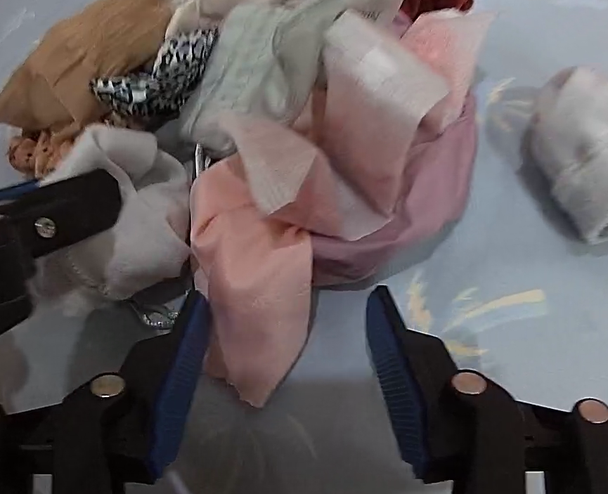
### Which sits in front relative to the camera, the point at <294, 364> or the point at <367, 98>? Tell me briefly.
The point at <367, 98>, I think.

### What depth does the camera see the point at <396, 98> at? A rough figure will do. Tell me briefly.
11 cm, roughly.

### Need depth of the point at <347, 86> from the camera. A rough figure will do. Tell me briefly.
Looks like 11 cm.

